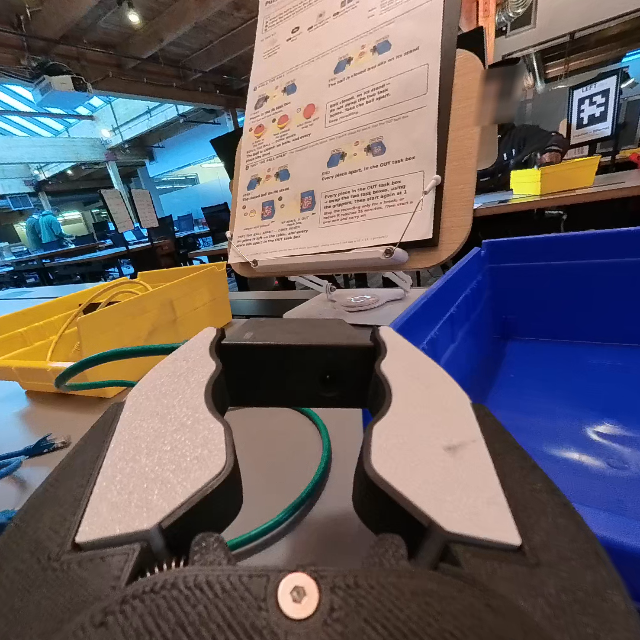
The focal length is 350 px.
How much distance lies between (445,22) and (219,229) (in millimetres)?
4643

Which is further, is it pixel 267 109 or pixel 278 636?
pixel 267 109

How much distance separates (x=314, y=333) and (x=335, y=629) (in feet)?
0.293

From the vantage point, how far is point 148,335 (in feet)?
1.433

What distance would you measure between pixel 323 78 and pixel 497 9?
6.921 m

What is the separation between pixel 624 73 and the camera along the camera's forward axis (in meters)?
1.955

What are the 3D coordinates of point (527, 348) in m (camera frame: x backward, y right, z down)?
(-0.351, 0.199, 0.031)

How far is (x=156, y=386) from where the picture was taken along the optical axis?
92 mm

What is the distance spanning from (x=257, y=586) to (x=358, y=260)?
1.270ft

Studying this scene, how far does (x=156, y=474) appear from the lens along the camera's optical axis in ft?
0.219

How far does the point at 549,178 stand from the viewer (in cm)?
151.1

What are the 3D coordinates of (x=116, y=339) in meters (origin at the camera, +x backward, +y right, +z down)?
(-0.393, -0.241, 0.024)

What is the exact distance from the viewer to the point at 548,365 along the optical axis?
1.042 ft

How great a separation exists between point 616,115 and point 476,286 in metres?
2.374

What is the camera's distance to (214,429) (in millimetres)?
79

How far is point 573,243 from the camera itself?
331 millimetres

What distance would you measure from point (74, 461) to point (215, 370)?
1.60 inches

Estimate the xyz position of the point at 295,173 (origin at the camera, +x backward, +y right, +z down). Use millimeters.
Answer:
(-492, -37, -195)

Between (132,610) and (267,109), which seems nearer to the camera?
(132,610)

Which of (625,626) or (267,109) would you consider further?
(267,109)

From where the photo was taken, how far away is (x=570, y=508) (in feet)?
0.217
